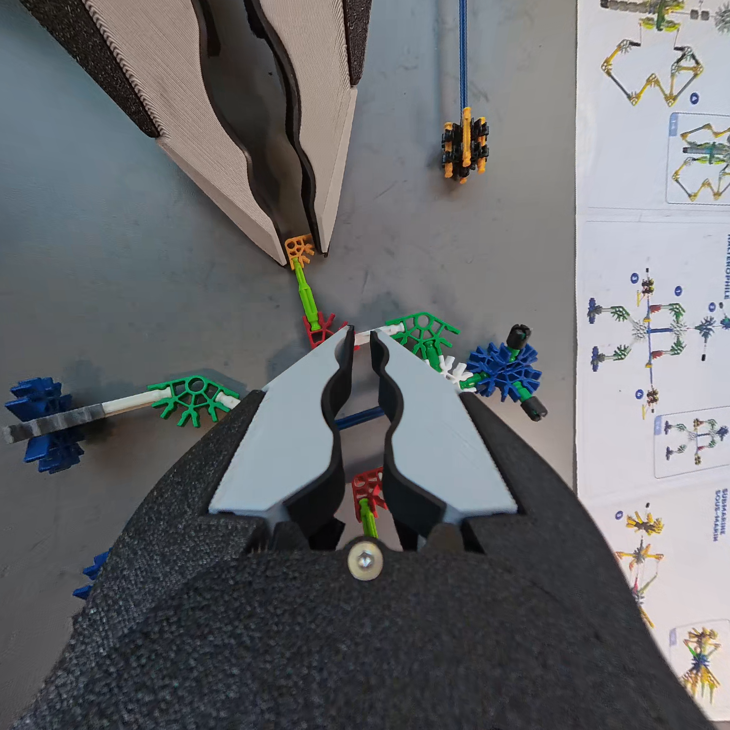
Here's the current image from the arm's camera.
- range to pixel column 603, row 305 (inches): 7.7
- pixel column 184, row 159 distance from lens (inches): 4.0
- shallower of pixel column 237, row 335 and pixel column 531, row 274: pixel column 237, row 335
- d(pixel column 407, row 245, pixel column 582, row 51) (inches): 6.2
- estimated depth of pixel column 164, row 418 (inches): 5.4
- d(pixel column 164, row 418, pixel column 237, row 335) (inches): 1.9
